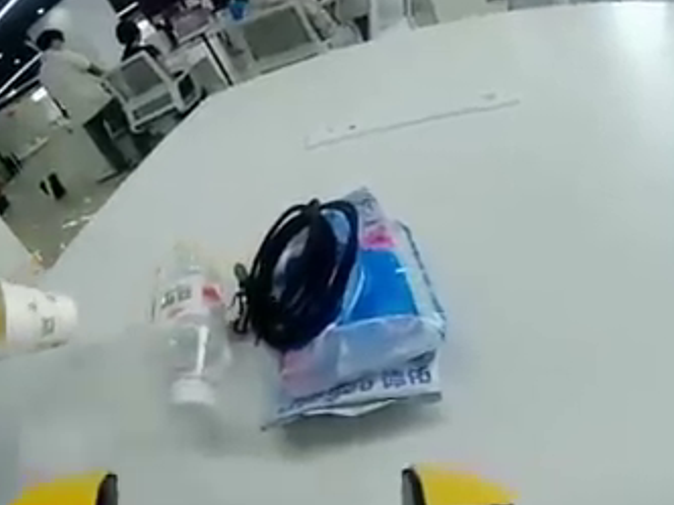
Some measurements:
Of the pair the thin strip seen at [402, 126] and the cup seen at [27, 317], the one farther out is the thin strip.
From the viewpoint of this photo, pixel [51, 116] is 160.5 inches away.
Of the blue packet seen at [382, 335] and the round white table seen at [616, 224], the lower depth value goes to the blue packet.
The depth gap between pixel [151, 366] and the farther pixel [327, 94] is 16.4 inches.
The camera sees pixel [177, 69] at a depth of 113.0 inches.
Along the camera's viewing axis, pixel [439, 76] is 24.9 inches out.
The estimated depth of pixel [256, 21] from the camera is 87.9 inches.
Pixel [197, 238] has a depth from the camera of 18.8 inches.
